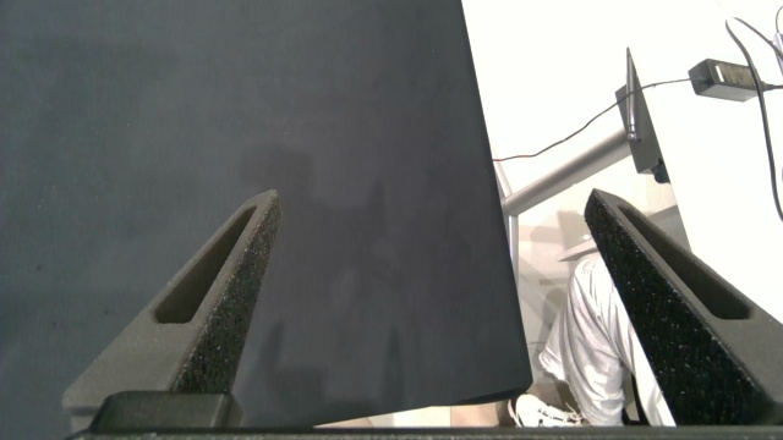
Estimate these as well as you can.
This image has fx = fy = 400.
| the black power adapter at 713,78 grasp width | 55 mm |
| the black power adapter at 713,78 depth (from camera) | 612 mm |
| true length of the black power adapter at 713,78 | 106 mm |
